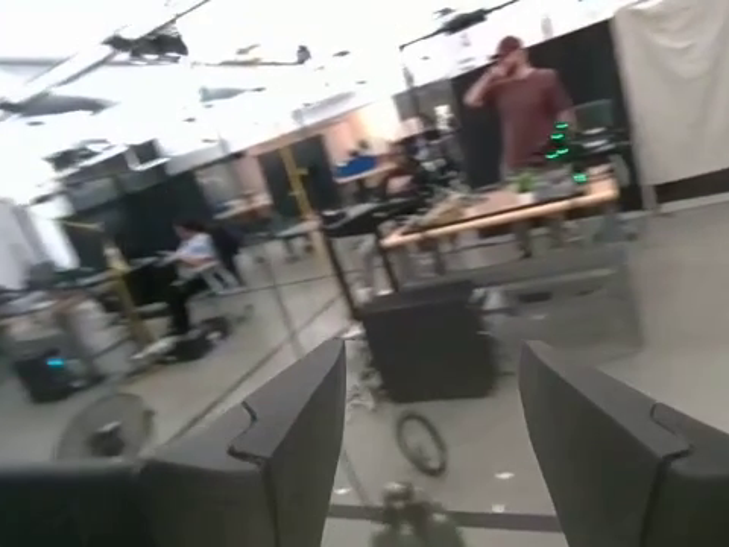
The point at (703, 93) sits 3.60 m from the camera.
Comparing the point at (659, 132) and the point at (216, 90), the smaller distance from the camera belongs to the point at (659, 132).
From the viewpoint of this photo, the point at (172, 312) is 4.48 m away.
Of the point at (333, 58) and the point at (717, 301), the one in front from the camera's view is the point at (717, 301).
